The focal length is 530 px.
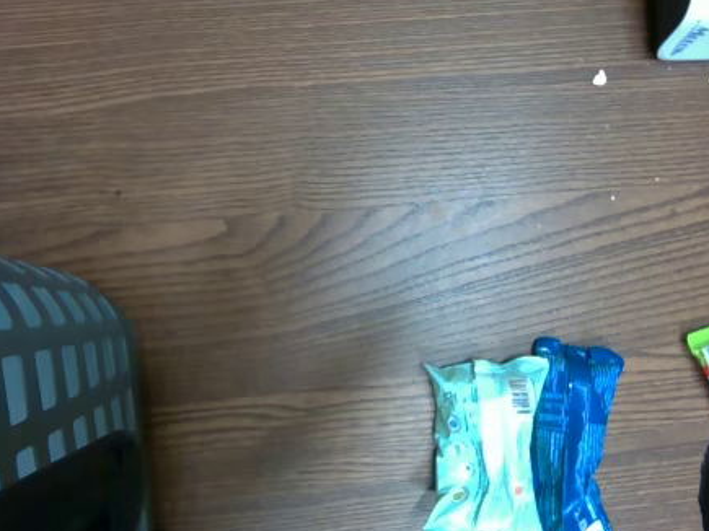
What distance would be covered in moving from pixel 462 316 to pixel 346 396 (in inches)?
3.90

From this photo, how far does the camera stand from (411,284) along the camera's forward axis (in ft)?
1.226

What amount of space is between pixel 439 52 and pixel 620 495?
35.1 cm

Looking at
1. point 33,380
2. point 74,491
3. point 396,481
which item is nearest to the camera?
point 74,491

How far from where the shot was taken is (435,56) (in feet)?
1.244

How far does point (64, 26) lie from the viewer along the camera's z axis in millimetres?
385

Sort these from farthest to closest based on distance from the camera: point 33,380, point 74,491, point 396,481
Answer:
point 396,481 → point 33,380 → point 74,491

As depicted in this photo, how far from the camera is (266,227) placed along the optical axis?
14.85 inches

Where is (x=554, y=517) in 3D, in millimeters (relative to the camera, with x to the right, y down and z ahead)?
(131, 166, 330)

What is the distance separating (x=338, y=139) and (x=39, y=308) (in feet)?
0.698

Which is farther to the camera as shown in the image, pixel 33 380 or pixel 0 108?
pixel 0 108

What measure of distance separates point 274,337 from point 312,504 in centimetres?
11.9

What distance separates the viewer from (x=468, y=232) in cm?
37.4

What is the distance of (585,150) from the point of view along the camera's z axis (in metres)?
0.375

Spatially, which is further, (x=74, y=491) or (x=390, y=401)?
(x=390, y=401)

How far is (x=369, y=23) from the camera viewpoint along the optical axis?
38.1 centimetres

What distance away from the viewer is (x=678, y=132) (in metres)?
0.374

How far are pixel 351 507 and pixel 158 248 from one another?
223mm

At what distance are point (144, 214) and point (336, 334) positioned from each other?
0.155 metres

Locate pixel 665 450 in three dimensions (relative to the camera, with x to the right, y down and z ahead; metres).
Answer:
(0.232, 0.138, 0.366)

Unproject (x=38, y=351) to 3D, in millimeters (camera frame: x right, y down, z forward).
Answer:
(-126, 35, 227)

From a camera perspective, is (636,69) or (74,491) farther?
(636,69)

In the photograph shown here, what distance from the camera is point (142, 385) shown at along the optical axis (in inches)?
14.76
